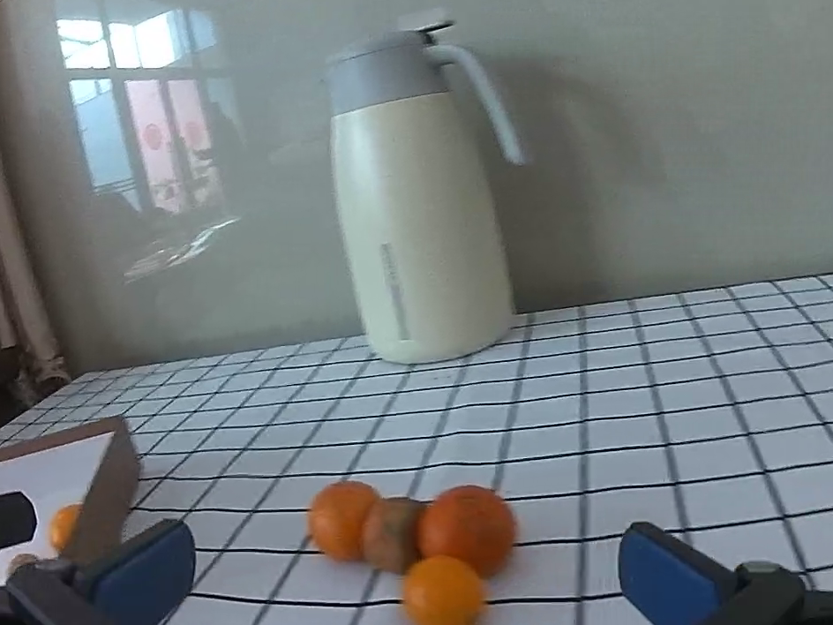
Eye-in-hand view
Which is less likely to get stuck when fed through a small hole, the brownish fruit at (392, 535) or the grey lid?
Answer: the brownish fruit
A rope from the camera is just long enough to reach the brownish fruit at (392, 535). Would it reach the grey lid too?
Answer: no
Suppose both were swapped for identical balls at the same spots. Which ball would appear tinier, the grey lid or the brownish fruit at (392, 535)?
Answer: the grey lid
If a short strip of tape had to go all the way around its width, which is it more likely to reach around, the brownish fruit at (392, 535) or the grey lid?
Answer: the brownish fruit
